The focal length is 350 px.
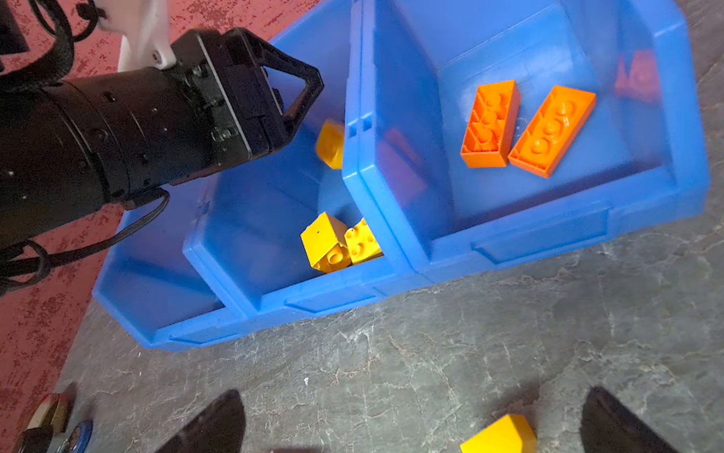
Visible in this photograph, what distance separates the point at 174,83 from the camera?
20.3 centimetres

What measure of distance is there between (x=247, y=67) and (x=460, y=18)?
0.20 m

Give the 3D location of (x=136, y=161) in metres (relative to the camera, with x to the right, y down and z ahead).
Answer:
(-0.106, -0.030, 0.182)

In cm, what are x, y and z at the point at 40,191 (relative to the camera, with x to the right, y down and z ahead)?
(-12.6, -1.4, 15.6)

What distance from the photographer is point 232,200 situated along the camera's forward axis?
30.1cm

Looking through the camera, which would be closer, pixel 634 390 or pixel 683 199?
pixel 683 199

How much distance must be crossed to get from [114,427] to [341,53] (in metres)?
0.48

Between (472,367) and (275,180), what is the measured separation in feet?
0.77

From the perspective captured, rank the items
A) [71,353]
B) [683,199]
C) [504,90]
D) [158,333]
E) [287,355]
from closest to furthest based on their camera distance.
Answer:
[683,199], [504,90], [287,355], [158,333], [71,353]

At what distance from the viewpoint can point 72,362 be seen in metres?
0.62

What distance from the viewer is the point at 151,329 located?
376 mm

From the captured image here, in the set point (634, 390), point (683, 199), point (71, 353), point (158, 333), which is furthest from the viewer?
point (71, 353)

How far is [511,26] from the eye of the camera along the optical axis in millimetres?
301

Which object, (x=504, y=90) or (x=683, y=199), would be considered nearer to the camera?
(x=683, y=199)

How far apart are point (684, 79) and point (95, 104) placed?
0.25 metres

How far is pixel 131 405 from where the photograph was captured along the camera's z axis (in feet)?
1.52

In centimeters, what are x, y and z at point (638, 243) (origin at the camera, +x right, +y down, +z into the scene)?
(16.4, 1.0, 18.5)

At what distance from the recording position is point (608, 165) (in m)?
0.21

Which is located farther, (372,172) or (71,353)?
(71,353)

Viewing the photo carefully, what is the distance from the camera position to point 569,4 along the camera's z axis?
0.25 meters

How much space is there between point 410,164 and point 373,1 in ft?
0.42

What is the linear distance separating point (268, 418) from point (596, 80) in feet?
1.21

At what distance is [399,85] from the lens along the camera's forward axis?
0.25 m
